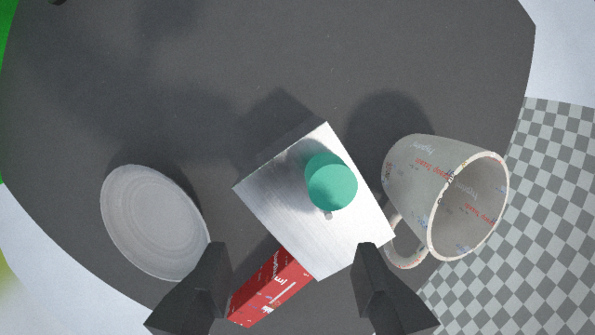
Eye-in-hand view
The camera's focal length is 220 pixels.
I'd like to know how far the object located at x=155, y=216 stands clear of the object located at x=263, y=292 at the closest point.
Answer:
about 2.3 inches
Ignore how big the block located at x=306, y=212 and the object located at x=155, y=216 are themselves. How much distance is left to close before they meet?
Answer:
about 2.2 inches
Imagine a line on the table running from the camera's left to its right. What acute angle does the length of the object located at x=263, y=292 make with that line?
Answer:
about 52°
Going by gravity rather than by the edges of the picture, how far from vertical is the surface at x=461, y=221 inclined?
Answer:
about 1°
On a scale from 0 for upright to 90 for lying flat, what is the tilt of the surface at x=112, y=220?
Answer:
about 33°
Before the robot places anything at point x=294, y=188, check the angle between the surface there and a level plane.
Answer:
about 0°
